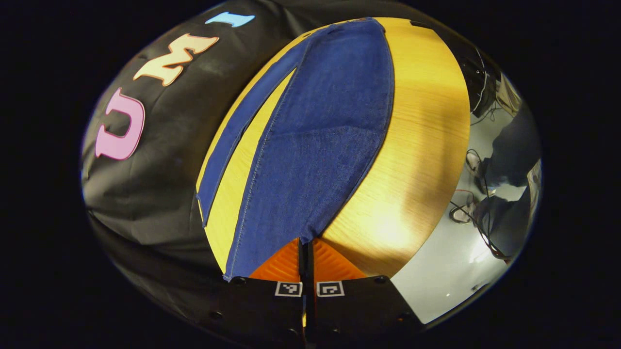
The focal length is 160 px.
Question: Which one is more distant from the lens: the spot at x=321, y=189 or the spot at x=393, y=222?
A. the spot at x=393, y=222 B. the spot at x=321, y=189
Answer: B

Question: Which one is more distant from the lens: the spot at x=380, y=224 or the spot at x=256, y=232?
A. the spot at x=380, y=224 B. the spot at x=256, y=232
Answer: B

Question: Which one is more distant from the lens: the spot at x=316, y=198 or the spot at x=393, y=254?
A. the spot at x=393, y=254 B. the spot at x=316, y=198
Answer: B

Question: Depth to the spot at x=385, y=246, please.
A. 102 millimeters B. 57 millimeters
Answer: A

Question: How much distance lies between the spot at x=393, y=254 and the spot at x=321, y=189, point to point?
A. 247 millimeters B. 153 millimeters C. 95 millimeters D. 59 millimeters
Answer: C

Question: So how far is the spot at x=385, y=246 from the spot at x=316, y=198?
A. 38 millimeters B. 84 millimeters
Answer: B

Question: Next, the distance between the spot at x=380, y=224 and the spot at x=393, y=222. Roughly is fine.
Answer: 11 millimeters

